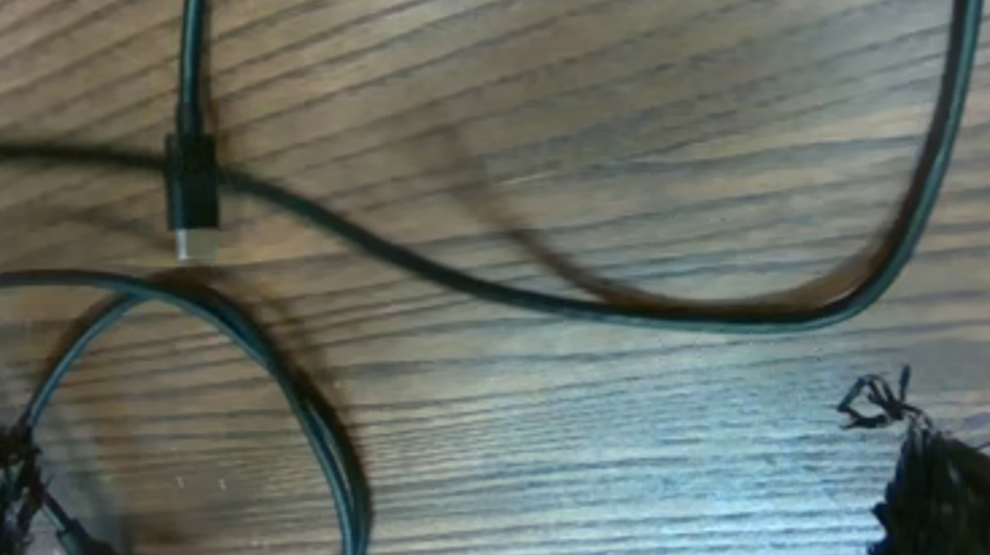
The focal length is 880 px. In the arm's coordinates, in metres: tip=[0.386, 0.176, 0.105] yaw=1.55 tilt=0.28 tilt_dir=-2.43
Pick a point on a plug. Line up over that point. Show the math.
Plug: pixel (192, 198)
Spot straight below the gripper: (562, 198)
Offset right in the picture ≈ -0.089 m
Offset up in the picture ≈ -0.003 m
Picture right, in the arm's axes = (cos(yaw), sin(yaw)) = (cos(1.55), sin(1.55)) = (0.021, 1.000)
Picture up, in the arm's axes = (-sin(yaw), cos(yaw)) = (-1.000, 0.021)
Move = offset right * picture right + offset up * picture up = -0.089 * (0.021, 1.000) + (-0.003) * (-1.000, 0.021) = (0.001, -0.089) m
Target = tip + move = (0.386, 0.176) + (0.001, -0.089) = (0.387, 0.087) m
Length of the move = sqrt(0.001^2 + (-0.089)^2) = 0.089 m
Lined up already (within 0.02 m)? 0.089 >= 0.02, so no
